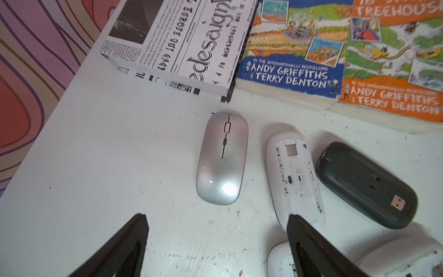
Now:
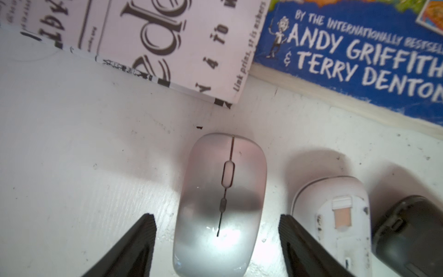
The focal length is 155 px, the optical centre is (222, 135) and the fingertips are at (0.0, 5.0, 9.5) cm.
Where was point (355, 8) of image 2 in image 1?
[278, 56]
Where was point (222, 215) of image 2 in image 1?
[224, 147]
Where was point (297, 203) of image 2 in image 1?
[267, 146]
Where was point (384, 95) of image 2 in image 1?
[297, 86]
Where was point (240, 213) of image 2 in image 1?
[234, 146]
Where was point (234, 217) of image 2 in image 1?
[231, 148]
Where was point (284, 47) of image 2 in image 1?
[250, 71]
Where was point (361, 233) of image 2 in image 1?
[305, 159]
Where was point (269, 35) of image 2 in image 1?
[243, 68]
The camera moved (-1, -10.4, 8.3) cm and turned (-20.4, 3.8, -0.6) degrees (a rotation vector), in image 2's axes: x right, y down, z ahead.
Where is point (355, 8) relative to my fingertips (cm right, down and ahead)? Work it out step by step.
Match in image 1: (278, 56)
Lens distortion: small
With the camera's turn undone = (278, 56) rotated by (20.4, -3.8, 0.6) degrees = (283, -29)
Shift in x = 283 - 355 = -72 px
Pixels from centre = 283 - 222 = 61 px
Depth = (focal length * move right - pixels from centre * move ahead) / shift = (155 * (-1) - 61 * 8.3) / (-72) = (-155 - 506.3) / (-72) = -661.3 / (-72) = 9.2 cm
Right of the camera ≈ 7.9 cm
Down from the camera ≈ -7.1 cm
Offset = (right, down, depth) - fingertips = (7.9, -7.1, 9.2) - (0.0, 5.0, 9.5) = (7.9, -12.1, -0.3) cm
Between the fingers? no
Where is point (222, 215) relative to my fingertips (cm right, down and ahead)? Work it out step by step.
Match in image 1: (224, 147)
Lens distortion: small
With the camera's turn undone = (224, 147) rotated by (20.4, -3.8, 0.6) degrees = (214, 91)
Shift in y = 91 - 215 = -124 px
Pixels from centre = 91 - 135 = -44 px
Depth = (focal length * move down - pixels from centre * move ahead) / shift = (155 * (-10.4) - (-44) * 8.3) / (-124) = (-1612 - (-365.2)) / (-124) = -1246.8 / (-124) = 10.1 cm
Right of the camera ≈ 0.0 cm
Down from the camera ≈ 4.8 cm
Offset = (right, down, depth) - fingertips = (0.0, 4.8, 10.1) - (0.0, 5.0, 9.5) = (0.0, -0.2, 0.6) cm
Between the fingers? maybe
